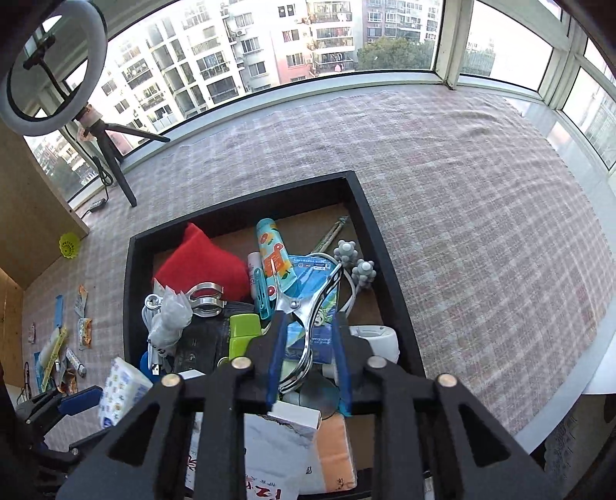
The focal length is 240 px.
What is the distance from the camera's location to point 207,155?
1.242 feet

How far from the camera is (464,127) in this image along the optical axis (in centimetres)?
35.3

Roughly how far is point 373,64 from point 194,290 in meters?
0.583

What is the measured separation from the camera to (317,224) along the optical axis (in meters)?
0.291

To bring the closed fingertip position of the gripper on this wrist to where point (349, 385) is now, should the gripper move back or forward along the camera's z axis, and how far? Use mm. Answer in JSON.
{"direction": "back", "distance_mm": 58}

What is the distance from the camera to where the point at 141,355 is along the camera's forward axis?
21.8 centimetres

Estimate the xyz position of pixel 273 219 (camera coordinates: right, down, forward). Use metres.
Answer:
(-0.045, -0.047, 0.298)

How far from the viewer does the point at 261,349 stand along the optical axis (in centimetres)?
8.6

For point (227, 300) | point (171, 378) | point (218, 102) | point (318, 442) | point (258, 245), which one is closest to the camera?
point (171, 378)

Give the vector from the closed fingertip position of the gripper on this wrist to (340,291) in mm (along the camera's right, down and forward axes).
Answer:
(32, 1, 123)

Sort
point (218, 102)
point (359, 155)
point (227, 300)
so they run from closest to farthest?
point (227, 300) → point (359, 155) → point (218, 102)

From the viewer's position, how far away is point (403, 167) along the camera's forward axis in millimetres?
319

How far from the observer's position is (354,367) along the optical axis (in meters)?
0.078

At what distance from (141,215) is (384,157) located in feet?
1.394

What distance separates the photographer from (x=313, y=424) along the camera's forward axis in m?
0.127

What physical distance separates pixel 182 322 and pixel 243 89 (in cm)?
46.8

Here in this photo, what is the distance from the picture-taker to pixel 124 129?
290 millimetres

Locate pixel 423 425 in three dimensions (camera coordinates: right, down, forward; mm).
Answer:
(40, 59, 59)

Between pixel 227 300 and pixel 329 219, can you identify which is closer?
pixel 227 300

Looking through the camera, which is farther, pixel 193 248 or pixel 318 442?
pixel 193 248

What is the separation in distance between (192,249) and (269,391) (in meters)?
0.217

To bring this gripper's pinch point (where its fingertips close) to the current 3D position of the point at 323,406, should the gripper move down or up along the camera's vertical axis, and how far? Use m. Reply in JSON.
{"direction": "down", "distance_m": 0.091}

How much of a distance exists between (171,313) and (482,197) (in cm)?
42.5

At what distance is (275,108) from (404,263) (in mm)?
392

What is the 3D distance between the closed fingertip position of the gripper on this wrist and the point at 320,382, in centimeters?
9.0

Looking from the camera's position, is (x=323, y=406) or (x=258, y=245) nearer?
(x=323, y=406)

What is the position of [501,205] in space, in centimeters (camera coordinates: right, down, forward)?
(30.4, -8.0, 27.7)
